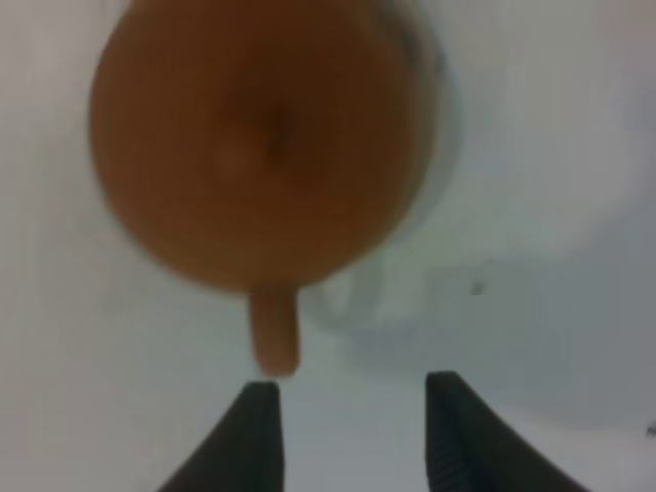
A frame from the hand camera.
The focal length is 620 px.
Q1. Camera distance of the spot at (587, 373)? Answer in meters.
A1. Approximately 0.239 m.

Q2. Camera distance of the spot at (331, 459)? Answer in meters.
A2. Approximately 0.247 m.

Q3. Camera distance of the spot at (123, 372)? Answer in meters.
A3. Approximately 0.234 m.

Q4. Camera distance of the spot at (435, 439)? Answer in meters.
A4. Approximately 0.104 m.

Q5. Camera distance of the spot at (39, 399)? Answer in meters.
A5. Approximately 0.235 m.

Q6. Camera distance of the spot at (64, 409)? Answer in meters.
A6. Approximately 0.237 m.

